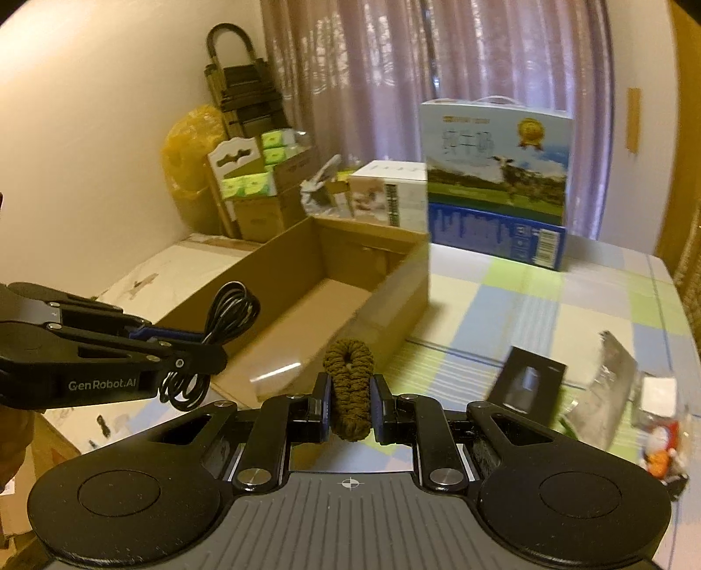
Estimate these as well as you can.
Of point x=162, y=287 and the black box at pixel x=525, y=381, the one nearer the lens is the black box at pixel x=525, y=381.
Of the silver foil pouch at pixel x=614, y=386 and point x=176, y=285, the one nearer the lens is the silver foil pouch at pixel x=614, y=386.
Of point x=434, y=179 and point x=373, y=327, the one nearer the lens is point x=373, y=327.
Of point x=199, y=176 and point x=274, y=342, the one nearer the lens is point x=274, y=342.
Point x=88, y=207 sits 114.0 cm from the camera.
